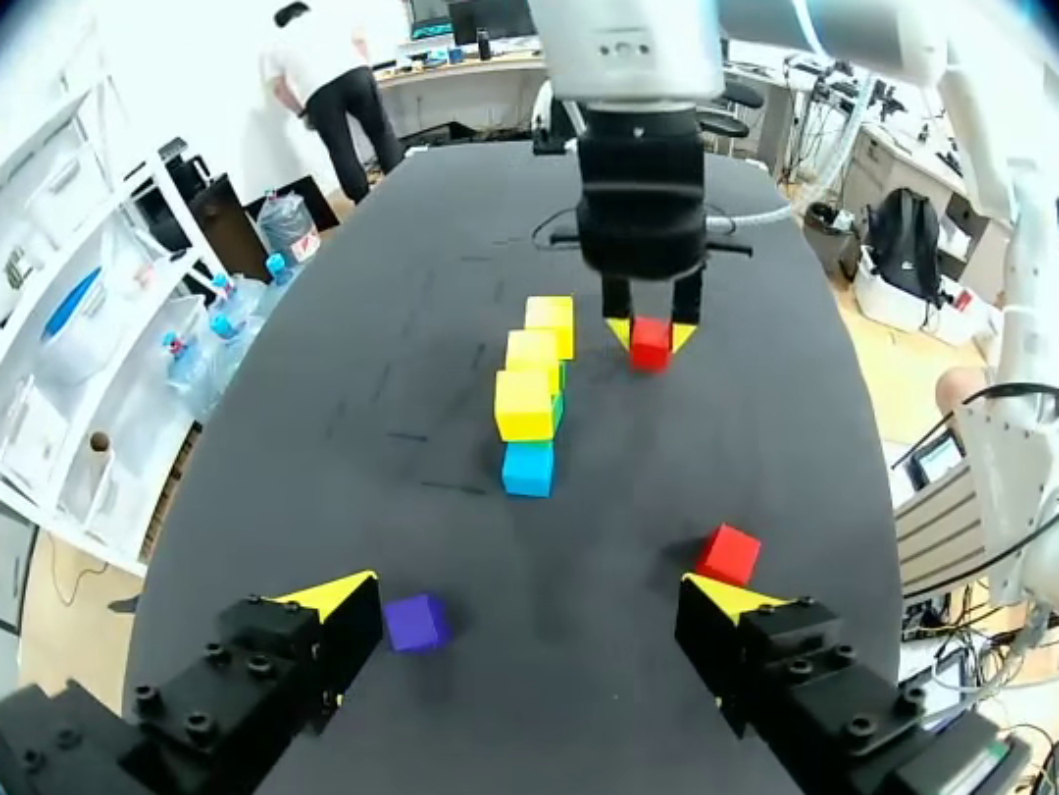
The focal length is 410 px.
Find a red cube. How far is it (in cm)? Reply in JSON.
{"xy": [728, 558], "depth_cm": 22.3}
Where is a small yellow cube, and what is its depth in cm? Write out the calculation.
Position in the image: (532, 346)
Edges: (504, 362), (559, 362)
Size in pixels = 559 − 504 = 55 px
Real size ≈ 3.2 cm
Distance = focal length × real size ÷ size in pixels = 410 × 3.2 ÷ 55 = 23.9 cm
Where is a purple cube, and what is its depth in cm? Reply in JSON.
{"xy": [414, 621], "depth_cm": 22.3}
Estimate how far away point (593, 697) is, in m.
0.21
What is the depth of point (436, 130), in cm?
235.7
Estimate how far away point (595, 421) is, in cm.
31.6
